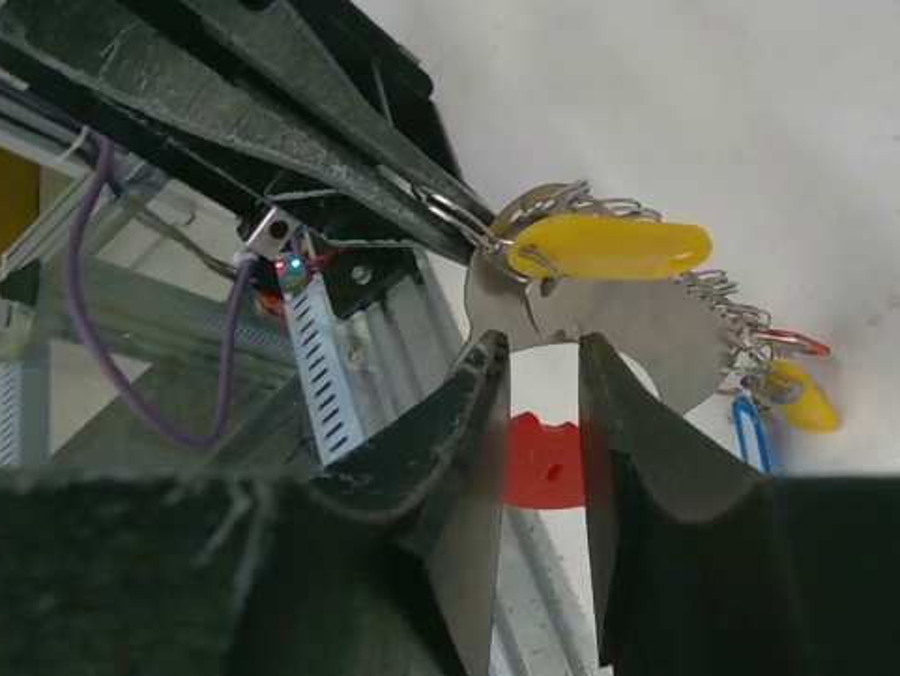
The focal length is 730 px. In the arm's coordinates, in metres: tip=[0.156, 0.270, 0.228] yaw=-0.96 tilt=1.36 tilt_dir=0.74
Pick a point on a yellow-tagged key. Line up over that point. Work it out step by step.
Yellow-tagged key: at (588, 246)
Where the gripper would land: (798, 482)
Offset right in the picture ≈ 0.012 m (as if seen from straight overhead; perspective puts the point's pixel left of the landing spot)
Offset up in the picture ≈ 0.019 m
Picture right, in the arm's axes = (cos(yaw), sin(yaw)) = (cos(-0.96), sin(-0.96)) = (0.574, -0.819)
Picture up, in the arm's axes = (-sin(yaw), cos(yaw)) = (0.819, 0.574)
Move = offset right × picture right + offset up × picture up = 0.012 × (0.574, -0.819) + 0.019 × (0.819, 0.574) = (0.022, 0.001) m
Goal = tip + move = (0.156, 0.270) + (0.022, 0.001) = (0.178, 0.271) m
Length of the move = √(0.022² + 0.001²) = 0.022 m
Lined up before the move (within 0.02 m)? 0.022 ≥ 0.02, so no
